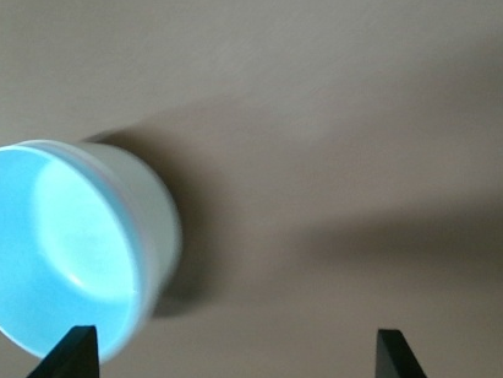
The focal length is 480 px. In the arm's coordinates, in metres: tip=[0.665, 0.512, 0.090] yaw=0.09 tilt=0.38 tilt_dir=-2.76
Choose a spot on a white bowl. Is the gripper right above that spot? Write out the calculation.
White bowl: pixel (152, 214)
Spot straight below the gripper: (314, 242)
Error right in the image ≈ -0.079 m
Error up in the image ≈ 0.016 m
Image right, in the arm's axes = (cos(yaw), sin(yaw)) = (cos(0.09), sin(0.09)) = (0.996, 0.090)
Image up, in the arm's axes = (-sin(yaw), cos(yaw)) = (-0.090, 0.996)
Move = error right × image right + error up × image up = -0.079 × (0.996, 0.090) + 0.016 × (-0.090, 0.996) = (-0.080, 0.009) m
New position = tip + move = (0.665, 0.512) + (-0.080, 0.009) = (0.585, 0.521) m
Length of the move = √((-0.080)² + 0.009²) = 0.081 m
Lined up (within 0.02 m)? 0.081 ≥ 0.02, so no
